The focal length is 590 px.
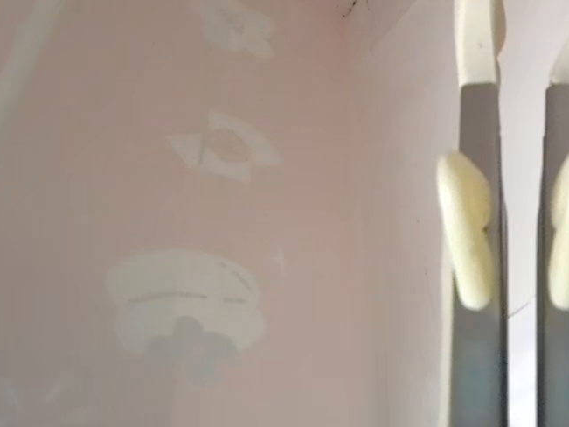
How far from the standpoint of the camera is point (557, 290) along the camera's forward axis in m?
0.076

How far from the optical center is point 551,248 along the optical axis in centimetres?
7.8

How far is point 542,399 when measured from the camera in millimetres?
73

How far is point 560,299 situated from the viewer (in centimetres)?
7.6

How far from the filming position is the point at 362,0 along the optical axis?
322mm

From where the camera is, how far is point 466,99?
100 millimetres
